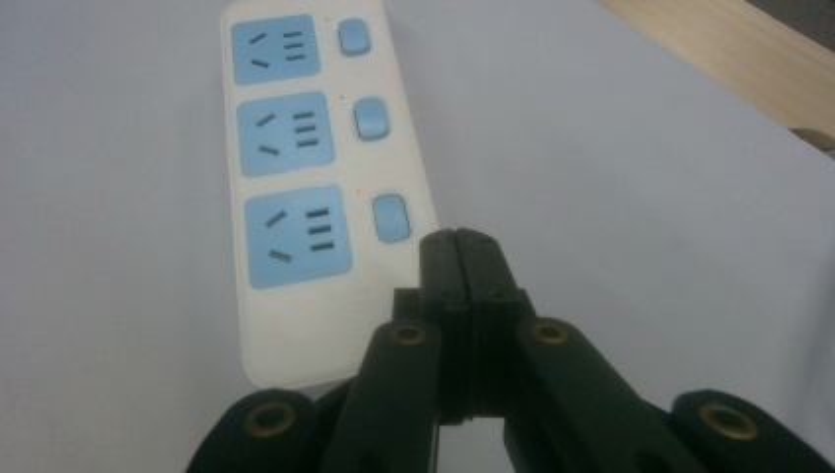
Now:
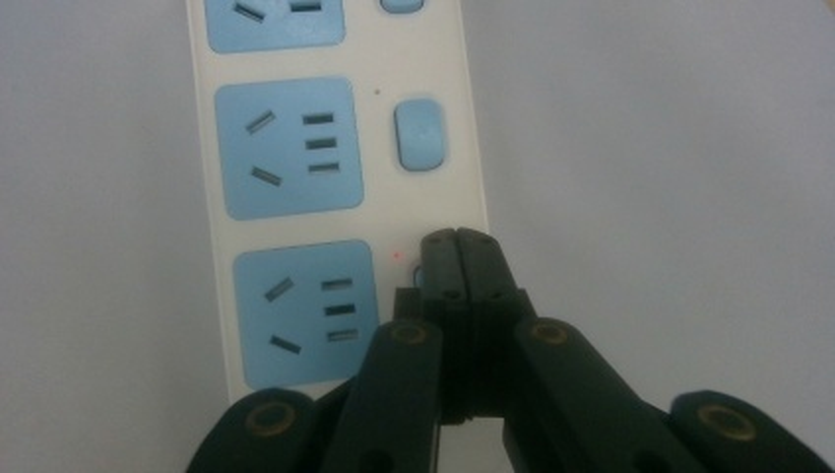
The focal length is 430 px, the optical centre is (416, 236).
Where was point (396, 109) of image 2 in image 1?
[355, 105]
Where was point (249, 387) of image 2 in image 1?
[254, 289]
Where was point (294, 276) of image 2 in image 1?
[287, 209]
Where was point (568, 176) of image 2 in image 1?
[493, 161]
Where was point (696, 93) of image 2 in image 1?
[579, 101]
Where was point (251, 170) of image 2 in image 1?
[259, 147]
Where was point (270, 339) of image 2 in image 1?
[269, 253]
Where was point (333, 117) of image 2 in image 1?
[313, 113]
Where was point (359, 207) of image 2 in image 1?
[332, 164]
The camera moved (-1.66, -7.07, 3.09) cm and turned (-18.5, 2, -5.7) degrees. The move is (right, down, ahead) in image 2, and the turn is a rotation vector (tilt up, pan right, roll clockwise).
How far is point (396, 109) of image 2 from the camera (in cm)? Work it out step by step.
In image 1: (355, 105)
Lens distortion: small
Without the rotation = (355, 105) rotated by (18.5, -2, 5.7) degrees = (351, -79)
Disparity in y = -79 - 109 = -188 px
Pixels from centre = -79 - 236 = -315 px
Depth = (focal length * move down - pixels from centre * move ahead) / disparity = (430 * (-7.07) - (-315) * 3.09) / (-188) = (-3040.1 - (-973.35)) / (-188) = -2066.75 / (-188) = 11.0 cm
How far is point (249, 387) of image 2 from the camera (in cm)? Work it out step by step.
In image 1: (254, 289)
Lens distortion: small
Without the rotation = (254, 289) rotated by (18.5, -2, 5.7) degrees = (236, 131)
Disparity in y = 131 - 387 = -256 px
Pixels from centre = 131 - 236 = -105 px
Depth = (focal length * move down - pixels from centre * move ahead) / disparity = (430 * (-7.07) - (-105) * 3.09) / (-256) = (-3040.1 - (-324.45)) / (-256) = -2715.65 / (-256) = 10.6 cm
